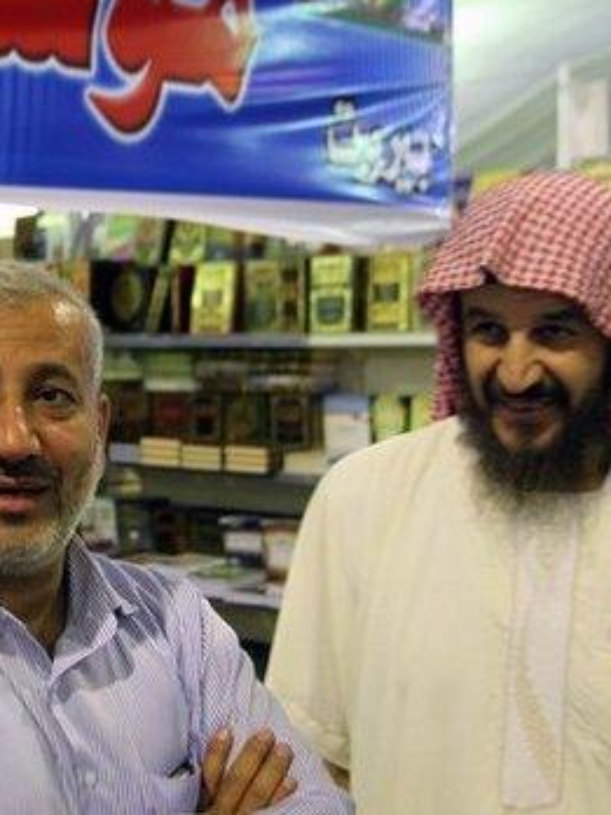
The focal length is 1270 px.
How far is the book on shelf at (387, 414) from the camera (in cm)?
485.5
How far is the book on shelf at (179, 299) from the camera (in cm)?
539.8
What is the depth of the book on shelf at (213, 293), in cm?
527.0
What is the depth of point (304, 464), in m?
5.031
